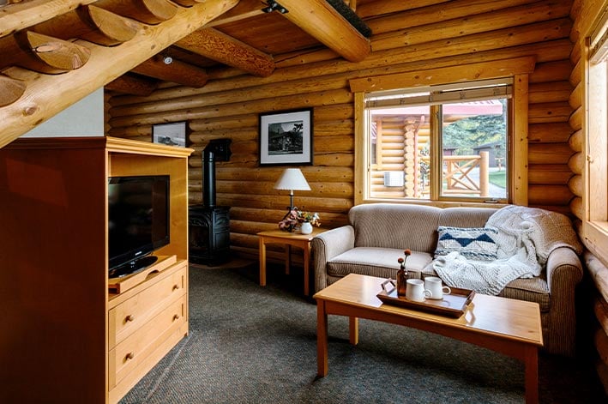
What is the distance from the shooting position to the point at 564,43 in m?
3.12

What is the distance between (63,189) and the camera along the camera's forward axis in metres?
1.76

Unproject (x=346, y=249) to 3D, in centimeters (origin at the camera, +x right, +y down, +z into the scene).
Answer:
(44, 48, 361)

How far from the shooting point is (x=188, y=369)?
2.21 metres

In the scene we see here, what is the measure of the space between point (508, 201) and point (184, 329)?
3.14 m

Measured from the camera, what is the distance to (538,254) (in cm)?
269

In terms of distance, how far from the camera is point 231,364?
89.1 inches

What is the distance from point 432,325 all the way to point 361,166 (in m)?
2.50

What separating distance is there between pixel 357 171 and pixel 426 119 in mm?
970

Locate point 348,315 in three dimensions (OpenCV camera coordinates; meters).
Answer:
(0.27, 0.68, 2.11)

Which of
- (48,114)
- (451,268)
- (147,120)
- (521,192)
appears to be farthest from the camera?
(147,120)

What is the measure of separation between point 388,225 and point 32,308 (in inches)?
117

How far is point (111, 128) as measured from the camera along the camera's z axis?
6383 mm

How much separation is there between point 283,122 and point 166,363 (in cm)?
319

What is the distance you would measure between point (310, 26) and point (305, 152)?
1659 millimetres

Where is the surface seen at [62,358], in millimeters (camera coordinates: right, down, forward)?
(-1226, 796, 1791)

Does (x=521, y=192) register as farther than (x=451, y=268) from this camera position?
Yes

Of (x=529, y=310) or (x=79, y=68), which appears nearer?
(x=79, y=68)

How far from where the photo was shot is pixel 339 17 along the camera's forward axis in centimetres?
317

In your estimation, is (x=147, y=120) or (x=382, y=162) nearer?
(x=382, y=162)

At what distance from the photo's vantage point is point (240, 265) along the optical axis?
186 inches

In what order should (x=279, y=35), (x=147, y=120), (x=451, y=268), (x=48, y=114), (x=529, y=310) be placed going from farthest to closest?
(x=147, y=120)
(x=279, y=35)
(x=451, y=268)
(x=529, y=310)
(x=48, y=114)

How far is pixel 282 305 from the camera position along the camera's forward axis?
3279mm
